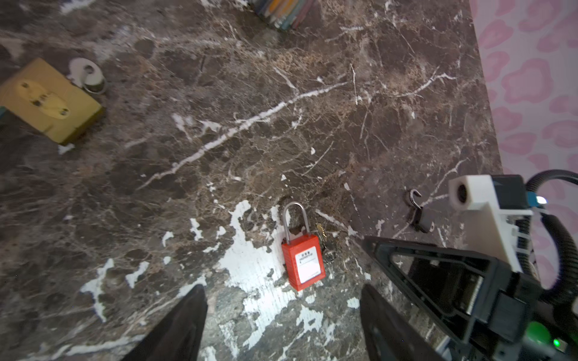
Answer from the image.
- How far are the brass padlock at pixel x=50, y=103 and the spot at x=197, y=260 from each other?
- ~6.2 inches
- How far is it from the spot at x=426, y=209 over to the spot at x=246, y=86?
- ~12.8 inches
- Depth ordering question: the brass padlock at pixel x=50, y=103 in front of the spot at x=138, y=22 relative to the camera? Return a boolean.
- True
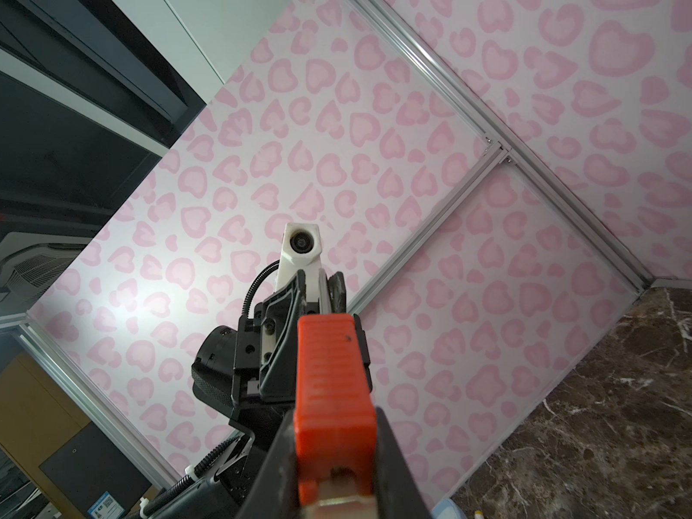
- How far are the key at pixel x=334, y=500 and the spot at x=562, y=80 from each other?
- ~24.7 inches
- How far is it from the spot at x=549, y=491 over to the spot at x=584, y=359?
- ~9.9 inches
- Depth ordering question: the key at pixel x=334, y=500 in front of the spot at x=584, y=359 relative to the camera? Return a boolean.
- True
